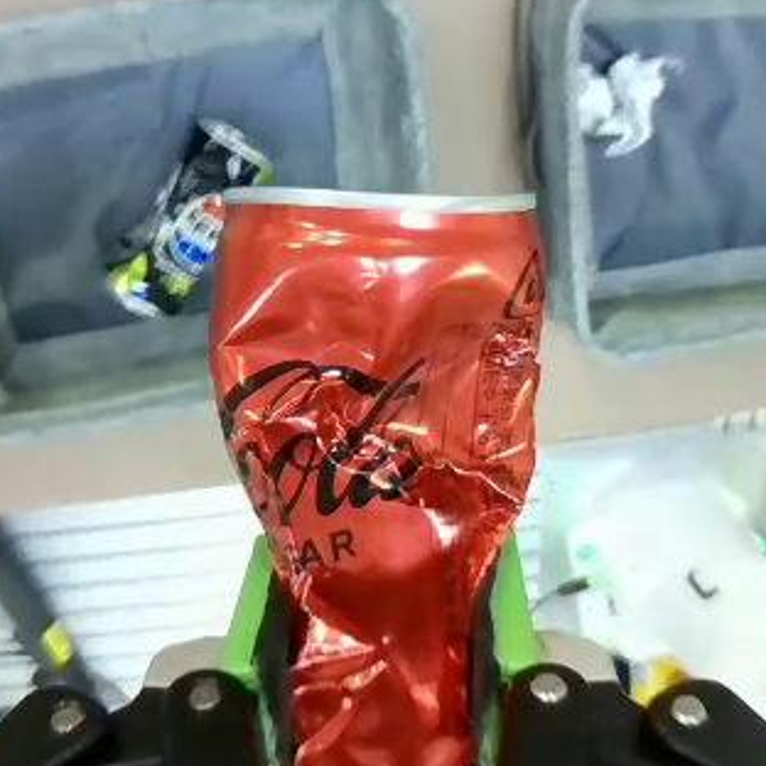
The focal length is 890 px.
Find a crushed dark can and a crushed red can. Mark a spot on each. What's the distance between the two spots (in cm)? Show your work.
Crushed dark can: at (180, 219), depth ≈ 47.9 cm
Crushed red can: at (371, 489), depth ≈ 12.7 cm
Gap in the image plane ≈ 13.0 cm
Depth gap = 47.9 - 12.7 = 35.2 cm
Distance = √(gap in the image plane² + depth gap²) = √(13.0² + 35.2²) = 37.5 cm
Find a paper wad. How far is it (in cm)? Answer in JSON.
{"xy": [610, 96], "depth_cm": 48.2}
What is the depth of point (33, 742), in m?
0.10
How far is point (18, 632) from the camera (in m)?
0.75
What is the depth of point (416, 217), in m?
0.12
